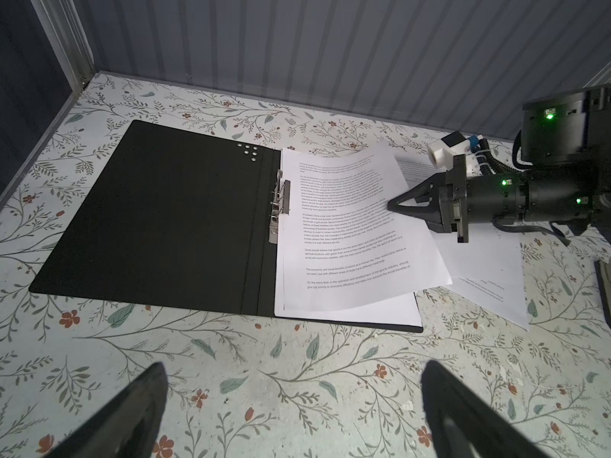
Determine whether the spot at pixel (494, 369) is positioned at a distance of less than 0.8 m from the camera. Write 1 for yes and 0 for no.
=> 1
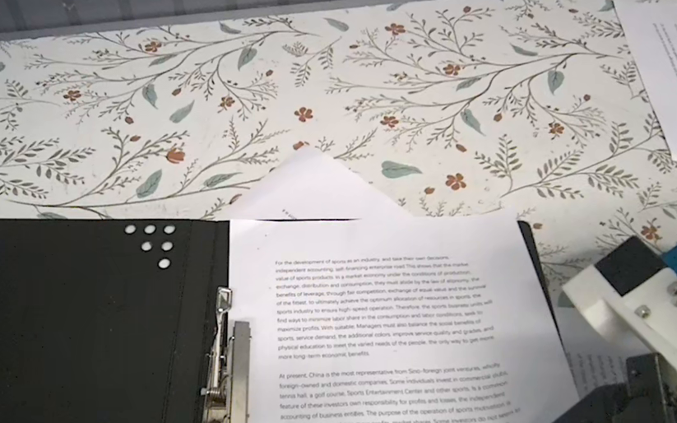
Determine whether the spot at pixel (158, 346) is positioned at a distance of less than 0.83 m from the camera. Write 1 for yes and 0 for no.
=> 1
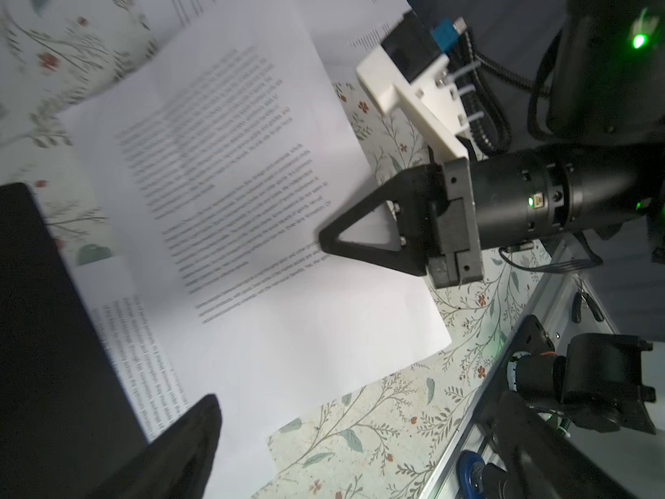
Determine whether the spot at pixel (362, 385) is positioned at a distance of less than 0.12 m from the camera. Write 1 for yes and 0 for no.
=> 0
